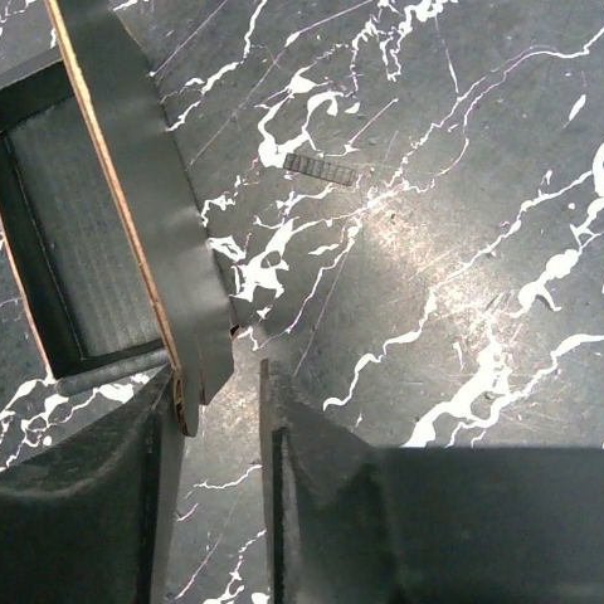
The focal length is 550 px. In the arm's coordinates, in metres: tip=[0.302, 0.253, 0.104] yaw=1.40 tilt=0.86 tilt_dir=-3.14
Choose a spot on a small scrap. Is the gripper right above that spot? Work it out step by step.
Small scrap: at (301, 164)
Where the gripper would land: (269, 342)
Offset right in the image ≈ 0.014 m
Offset up in the image ≈ 0.076 m
Image right, in the arm's axes = (cos(yaw), sin(yaw)) = (cos(1.40), sin(1.40)) = (0.170, 0.985)
Image up, in the arm's axes = (-sin(yaw), cos(yaw)) = (-0.985, 0.170)
Move = offset right × image right + offset up × image up = 0.014 × (0.170, 0.985) + 0.076 × (-0.985, 0.170) = (-0.072, 0.027) m
Goal = tip + move = (0.302, 0.253) + (-0.072, 0.027) = (0.230, 0.280) m
Distance to move = √((-0.072)² + 0.027²) = 0.077 m
Lined up (within 0.02 m)? 0.077 ≥ 0.02, so no
